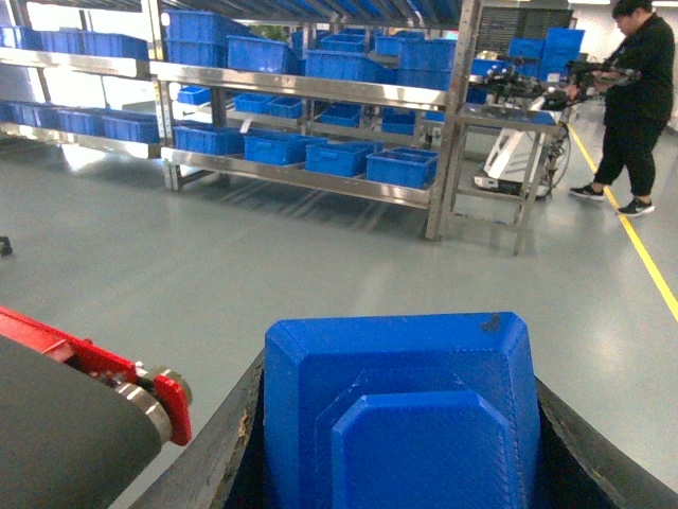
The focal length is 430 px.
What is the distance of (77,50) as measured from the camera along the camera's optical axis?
2.786m

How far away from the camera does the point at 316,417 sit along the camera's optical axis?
0.212 ft

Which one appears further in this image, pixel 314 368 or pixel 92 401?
pixel 92 401

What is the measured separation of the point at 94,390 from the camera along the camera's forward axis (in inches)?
17.44

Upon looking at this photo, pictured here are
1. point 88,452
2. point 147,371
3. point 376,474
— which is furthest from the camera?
point 147,371

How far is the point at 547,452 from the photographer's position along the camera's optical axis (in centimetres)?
7.3

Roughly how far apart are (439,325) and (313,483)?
3.3 cm

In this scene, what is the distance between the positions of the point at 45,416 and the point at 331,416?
0.464m

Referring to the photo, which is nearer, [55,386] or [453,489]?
[453,489]

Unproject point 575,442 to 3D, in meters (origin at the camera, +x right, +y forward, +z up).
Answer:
(0.037, 0.069, -0.029)

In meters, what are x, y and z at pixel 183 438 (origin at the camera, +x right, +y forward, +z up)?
(-0.188, 0.485, -0.197)

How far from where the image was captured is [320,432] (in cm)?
6.5

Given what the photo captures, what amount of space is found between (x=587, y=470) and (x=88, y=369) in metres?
0.557

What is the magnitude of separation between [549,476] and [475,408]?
0.023 m

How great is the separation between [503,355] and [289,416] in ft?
0.113

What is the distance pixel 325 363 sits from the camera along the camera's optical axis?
65 mm

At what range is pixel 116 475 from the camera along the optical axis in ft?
1.348

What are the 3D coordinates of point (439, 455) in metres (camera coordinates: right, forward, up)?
(0.013, 0.063, -0.028)

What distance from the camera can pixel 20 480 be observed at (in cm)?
35.2

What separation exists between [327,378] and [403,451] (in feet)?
0.049

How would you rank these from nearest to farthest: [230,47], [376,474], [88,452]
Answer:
[376,474], [88,452], [230,47]

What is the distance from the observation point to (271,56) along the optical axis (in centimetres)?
241.6

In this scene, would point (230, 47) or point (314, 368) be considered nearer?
point (314, 368)
